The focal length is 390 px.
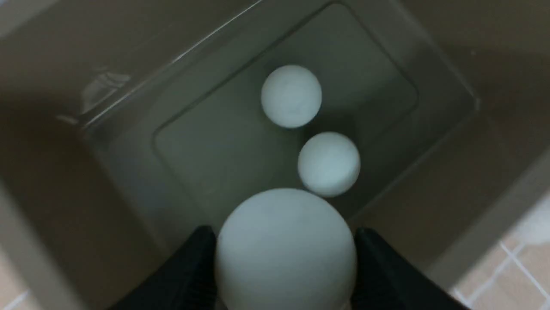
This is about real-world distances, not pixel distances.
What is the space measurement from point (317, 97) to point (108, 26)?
125mm

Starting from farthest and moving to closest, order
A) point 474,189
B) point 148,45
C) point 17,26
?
point 148,45
point 474,189
point 17,26

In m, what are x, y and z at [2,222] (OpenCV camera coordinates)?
(-0.110, 0.025, 0.156)

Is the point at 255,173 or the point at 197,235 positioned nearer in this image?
the point at 197,235

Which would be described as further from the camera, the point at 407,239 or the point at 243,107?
the point at 243,107

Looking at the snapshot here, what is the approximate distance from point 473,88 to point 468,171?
9.7 centimetres

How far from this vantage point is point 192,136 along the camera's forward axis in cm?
26.1

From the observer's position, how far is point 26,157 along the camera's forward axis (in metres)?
0.18

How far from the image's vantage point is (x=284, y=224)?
0.09 meters

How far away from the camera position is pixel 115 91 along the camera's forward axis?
0.843 ft

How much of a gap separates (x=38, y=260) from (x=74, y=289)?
0.059 feet

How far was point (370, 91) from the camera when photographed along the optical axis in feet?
0.92

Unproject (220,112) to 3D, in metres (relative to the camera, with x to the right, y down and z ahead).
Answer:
(-0.039, -0.033, 0.267)

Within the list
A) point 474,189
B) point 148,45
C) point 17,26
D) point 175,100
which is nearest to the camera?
point 17,26

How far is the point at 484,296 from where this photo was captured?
0.26 meters

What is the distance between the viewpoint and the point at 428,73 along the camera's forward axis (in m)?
0.29

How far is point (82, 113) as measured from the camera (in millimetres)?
249

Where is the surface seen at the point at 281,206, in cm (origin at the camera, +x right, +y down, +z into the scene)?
(0.1, 1.1, 9.6)

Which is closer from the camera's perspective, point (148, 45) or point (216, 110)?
point (148, 45)

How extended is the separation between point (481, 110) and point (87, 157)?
268mm

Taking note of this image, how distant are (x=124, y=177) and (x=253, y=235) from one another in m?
0.18

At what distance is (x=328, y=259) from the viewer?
0.302 ft

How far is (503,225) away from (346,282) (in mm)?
121
